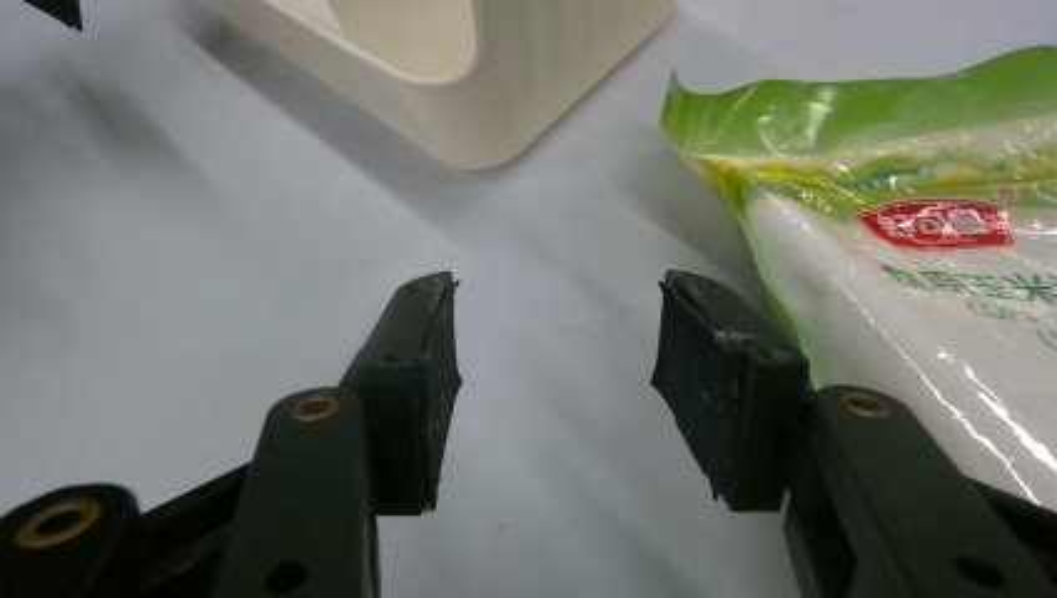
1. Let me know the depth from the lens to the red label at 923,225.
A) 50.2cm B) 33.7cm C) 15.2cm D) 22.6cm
C
